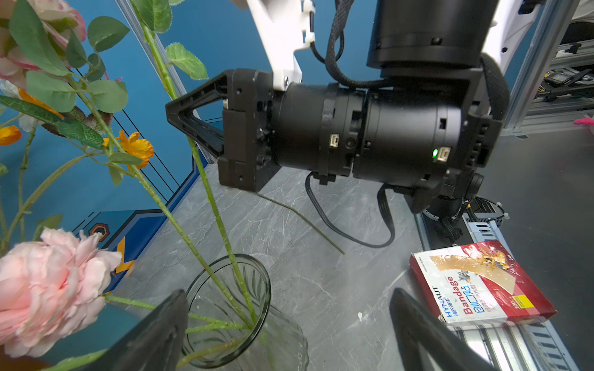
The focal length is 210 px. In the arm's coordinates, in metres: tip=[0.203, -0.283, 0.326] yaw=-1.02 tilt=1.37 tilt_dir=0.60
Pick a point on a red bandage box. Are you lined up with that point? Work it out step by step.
Red bandage box: pixel (477, 287)
Spot straight below the gripper: below the image
Gap right in the image ≈ 0.220 m
Gap up in the image ≈ 0.104 m
Image right, in the arm's axes = (cos(yaw), sin(yaw)) = (cos(-1.02), sin(-1.02)) = (0.523, -0.852)
Image up, in the arm's axes = (-sin(yaw), cos(yaw)) = (0.852, 0.523)
Move = gap right × image right + gap up × image up = 0.220 × (0.523, -0.852) + 0.104 × (0.852, 0.523) = (0.204, -0.133) m
Goal = tip + move = (0.203, -0.283) + (0.204, -0.133) = (0.407, -0.416) m
Length of the move = √(0.204² + (-0.133)²) = 0.244 m
Lined up (within 0.02 m)? 0.244 ≥ 0.02, so no
